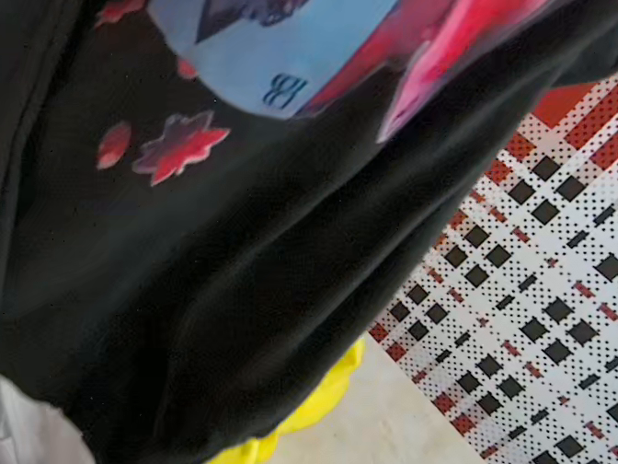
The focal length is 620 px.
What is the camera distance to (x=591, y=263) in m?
0.804

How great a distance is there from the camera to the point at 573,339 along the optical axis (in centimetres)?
82.6

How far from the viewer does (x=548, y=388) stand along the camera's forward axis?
0.845m

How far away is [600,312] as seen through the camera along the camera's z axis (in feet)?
2.653

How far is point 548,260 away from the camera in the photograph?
32.30 inches

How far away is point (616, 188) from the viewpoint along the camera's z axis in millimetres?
779

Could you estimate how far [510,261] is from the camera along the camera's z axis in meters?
0.836

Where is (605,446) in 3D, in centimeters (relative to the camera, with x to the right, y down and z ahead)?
(31.0, 22.4, 83.1)

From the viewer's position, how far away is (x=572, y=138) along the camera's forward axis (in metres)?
0.787

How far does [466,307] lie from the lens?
2.840 feet

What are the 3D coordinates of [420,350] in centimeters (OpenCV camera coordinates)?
(13.2, 14.5, 90.1)
